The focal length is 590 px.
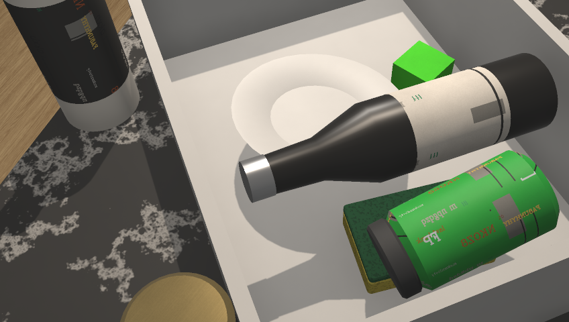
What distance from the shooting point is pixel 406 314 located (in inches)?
12.84

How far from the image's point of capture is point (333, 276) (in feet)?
1.541

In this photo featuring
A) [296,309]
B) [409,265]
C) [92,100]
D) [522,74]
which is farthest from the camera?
[92,100]

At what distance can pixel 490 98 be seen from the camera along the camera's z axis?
1.366ft

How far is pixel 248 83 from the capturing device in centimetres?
51.7

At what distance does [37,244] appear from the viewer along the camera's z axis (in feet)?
1.662

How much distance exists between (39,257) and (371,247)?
0.906ft

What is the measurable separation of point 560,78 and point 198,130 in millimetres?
317

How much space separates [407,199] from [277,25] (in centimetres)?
27.2

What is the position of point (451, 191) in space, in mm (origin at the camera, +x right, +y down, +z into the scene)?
(112, 20, 397)

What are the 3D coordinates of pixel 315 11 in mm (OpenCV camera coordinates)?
(34, -166, 655)

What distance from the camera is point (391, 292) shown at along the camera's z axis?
458 millimetres

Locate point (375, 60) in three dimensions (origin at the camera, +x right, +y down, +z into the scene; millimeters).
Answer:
(94, -103, 611)

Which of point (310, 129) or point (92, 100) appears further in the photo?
point (92, 100)

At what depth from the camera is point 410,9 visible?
656 millimetres

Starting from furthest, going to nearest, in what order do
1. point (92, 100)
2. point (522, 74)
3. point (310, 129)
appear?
1. point (92, 100)
2. point (310, 129)
3. point (522, 74)

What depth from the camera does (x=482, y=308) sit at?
1.169ft

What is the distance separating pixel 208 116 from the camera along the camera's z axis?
579 millimetres

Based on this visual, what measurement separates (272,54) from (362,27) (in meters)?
0.104

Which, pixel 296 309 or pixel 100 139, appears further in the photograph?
pixel 100 139

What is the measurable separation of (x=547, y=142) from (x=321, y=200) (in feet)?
0.640

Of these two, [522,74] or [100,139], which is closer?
[522,74]

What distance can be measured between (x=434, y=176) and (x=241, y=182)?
171 mm
